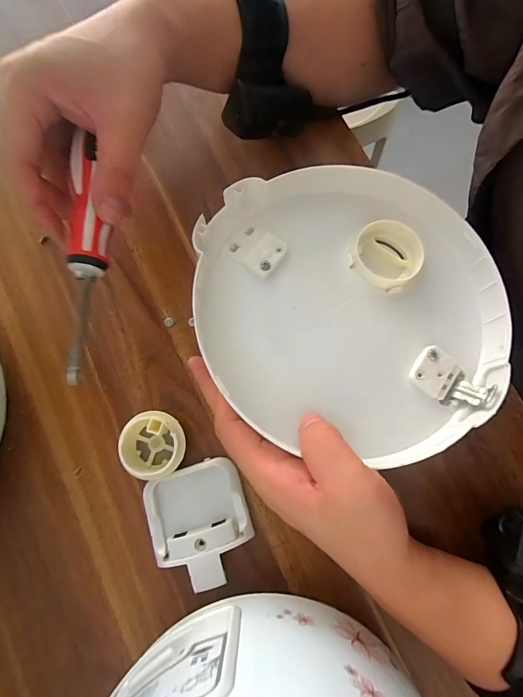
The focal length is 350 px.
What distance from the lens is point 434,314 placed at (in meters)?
0.254

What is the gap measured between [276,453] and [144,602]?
15.8cm

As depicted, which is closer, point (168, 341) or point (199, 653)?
point (199, 653)

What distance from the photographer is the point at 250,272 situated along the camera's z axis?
0.808 feet

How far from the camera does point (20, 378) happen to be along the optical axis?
0.280 meters

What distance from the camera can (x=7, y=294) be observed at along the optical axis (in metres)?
0.293

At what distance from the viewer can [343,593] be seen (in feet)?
0.804

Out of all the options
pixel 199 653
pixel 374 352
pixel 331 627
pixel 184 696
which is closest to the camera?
pixel 184 696

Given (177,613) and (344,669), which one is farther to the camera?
(177,613)

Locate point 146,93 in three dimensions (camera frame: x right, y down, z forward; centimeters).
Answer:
(-6.9, -15.3, 21.0)

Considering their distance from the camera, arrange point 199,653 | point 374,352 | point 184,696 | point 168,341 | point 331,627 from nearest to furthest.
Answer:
point 184,696, point 199,653, point 331,627, point 374,352, point 168,341

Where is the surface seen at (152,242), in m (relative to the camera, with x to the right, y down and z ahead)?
(-0.094, -0.091, 0.300)

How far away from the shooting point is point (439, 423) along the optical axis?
235mm

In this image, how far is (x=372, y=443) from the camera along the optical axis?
0.229 metres

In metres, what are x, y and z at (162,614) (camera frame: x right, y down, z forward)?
(-0.070, 0.188, 0.248)

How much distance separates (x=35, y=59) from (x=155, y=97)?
0.062 meters

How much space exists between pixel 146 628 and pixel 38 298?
264 millimetres

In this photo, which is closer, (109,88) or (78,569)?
(109,88)

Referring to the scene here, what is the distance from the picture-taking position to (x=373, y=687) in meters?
0.160

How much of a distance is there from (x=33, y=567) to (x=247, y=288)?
257 mm

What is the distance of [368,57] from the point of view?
284 millimetres

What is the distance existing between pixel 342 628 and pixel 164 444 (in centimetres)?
16.2

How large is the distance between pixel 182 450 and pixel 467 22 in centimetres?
35.2
